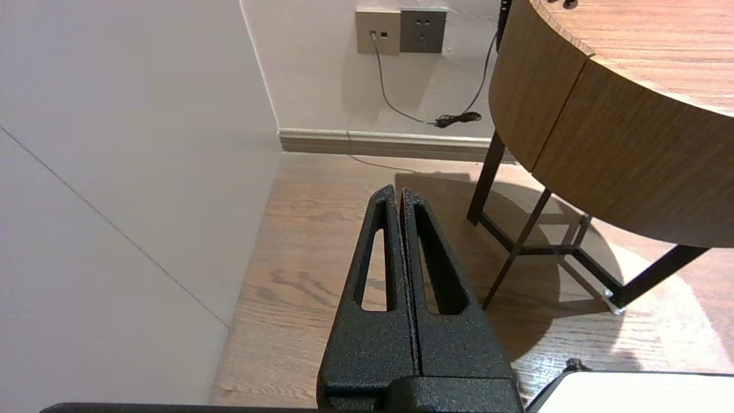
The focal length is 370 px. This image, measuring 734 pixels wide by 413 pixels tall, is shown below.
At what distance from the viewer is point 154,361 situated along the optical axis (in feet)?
2.10

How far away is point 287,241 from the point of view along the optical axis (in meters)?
1.01

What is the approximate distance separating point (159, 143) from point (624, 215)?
640 millimetres

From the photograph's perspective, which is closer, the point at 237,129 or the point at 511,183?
the point at 237,129

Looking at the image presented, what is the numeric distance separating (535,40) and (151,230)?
23.57 inches

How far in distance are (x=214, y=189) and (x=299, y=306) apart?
0.34 m

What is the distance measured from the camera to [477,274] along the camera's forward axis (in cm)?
92.5

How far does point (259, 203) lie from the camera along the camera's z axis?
1006 millimetres

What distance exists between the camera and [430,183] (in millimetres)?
1116

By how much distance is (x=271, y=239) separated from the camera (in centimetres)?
101.3

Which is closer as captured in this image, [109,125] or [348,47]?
[109,125]

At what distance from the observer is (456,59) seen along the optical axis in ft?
2.87

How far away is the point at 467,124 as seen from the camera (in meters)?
1.06

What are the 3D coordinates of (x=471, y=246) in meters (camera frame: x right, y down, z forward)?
(0.278, 0.095, 0.976)

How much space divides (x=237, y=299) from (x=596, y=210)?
0.81m

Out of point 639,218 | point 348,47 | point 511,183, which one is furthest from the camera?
point 511,183

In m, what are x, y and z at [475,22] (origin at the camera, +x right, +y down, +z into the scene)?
(0.238, -0.405, 0.798)

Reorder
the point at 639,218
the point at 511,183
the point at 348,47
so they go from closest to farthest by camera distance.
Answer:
1. the point at 639,218
2. the point at 348,47
3. the point at 511,183

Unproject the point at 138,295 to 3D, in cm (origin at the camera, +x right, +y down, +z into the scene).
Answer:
(-36.1, 13.6, 58.8)

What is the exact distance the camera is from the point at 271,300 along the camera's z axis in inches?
36.12

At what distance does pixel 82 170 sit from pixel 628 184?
0.61 meters

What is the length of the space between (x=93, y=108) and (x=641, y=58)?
1.930 ft

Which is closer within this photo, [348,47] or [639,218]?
[639,218]
